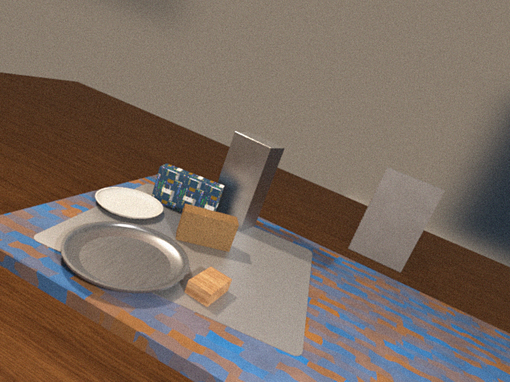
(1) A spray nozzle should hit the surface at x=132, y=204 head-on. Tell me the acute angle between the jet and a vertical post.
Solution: approx. 0°
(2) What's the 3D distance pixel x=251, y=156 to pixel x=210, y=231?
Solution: approx. 0.210 meters
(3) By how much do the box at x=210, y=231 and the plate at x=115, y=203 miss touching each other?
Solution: approx. 0.054 meters
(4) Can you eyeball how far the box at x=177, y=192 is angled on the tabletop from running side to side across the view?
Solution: approx. 9°
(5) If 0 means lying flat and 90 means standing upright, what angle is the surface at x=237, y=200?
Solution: approx. 90°
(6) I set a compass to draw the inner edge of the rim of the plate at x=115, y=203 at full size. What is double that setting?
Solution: approx. 0.140 meters
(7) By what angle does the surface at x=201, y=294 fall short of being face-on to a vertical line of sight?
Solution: approx. 90°
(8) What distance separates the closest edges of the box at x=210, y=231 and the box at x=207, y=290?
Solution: approx. 0.114 meters
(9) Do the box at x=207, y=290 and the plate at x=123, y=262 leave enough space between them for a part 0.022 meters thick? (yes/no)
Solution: no
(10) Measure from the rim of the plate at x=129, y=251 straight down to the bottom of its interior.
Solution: approx. 0.016 meters
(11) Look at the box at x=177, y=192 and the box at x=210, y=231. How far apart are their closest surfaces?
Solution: approx. 0.079 meters
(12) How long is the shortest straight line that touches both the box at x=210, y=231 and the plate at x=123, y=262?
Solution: approx. 0.034 meters
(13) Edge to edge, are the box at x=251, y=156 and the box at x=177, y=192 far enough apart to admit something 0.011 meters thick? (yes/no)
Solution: no
